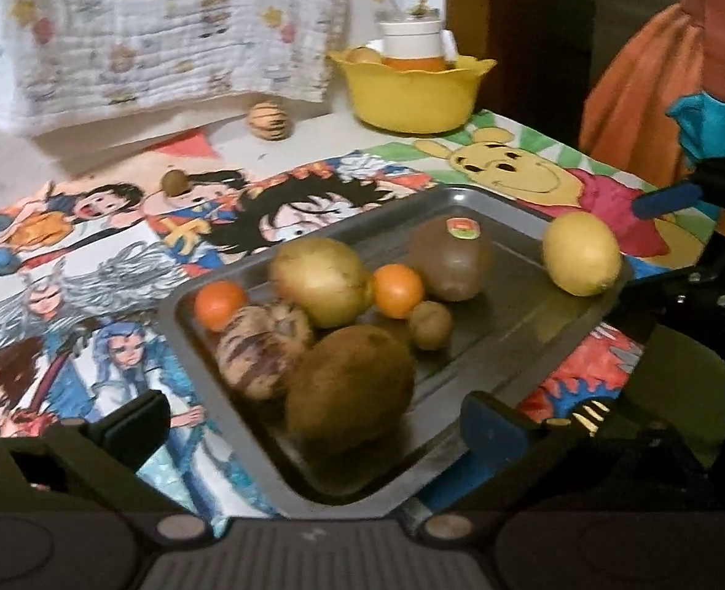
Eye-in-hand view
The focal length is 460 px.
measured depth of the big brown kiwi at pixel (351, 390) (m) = 0.19
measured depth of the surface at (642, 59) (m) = 0.58
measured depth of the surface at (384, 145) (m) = 0.54
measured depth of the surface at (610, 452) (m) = 0.09
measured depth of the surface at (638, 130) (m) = 0.66
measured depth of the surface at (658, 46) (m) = 0.55
